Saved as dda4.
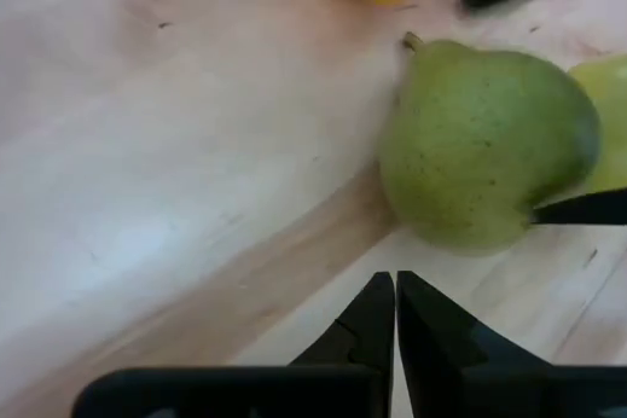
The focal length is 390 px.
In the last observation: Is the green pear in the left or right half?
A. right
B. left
A.
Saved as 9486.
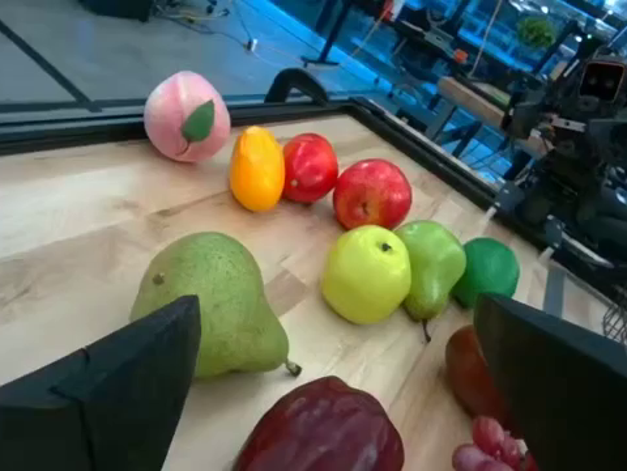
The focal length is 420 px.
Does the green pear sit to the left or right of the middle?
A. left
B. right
B.
